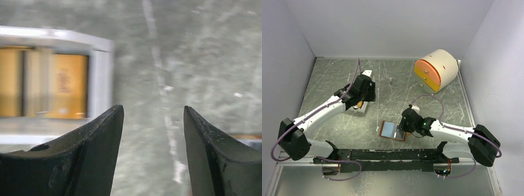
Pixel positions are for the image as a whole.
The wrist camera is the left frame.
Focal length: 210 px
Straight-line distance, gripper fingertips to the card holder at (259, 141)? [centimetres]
25.4
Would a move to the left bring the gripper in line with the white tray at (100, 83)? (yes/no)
yes
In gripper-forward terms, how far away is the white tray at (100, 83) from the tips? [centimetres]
9.1
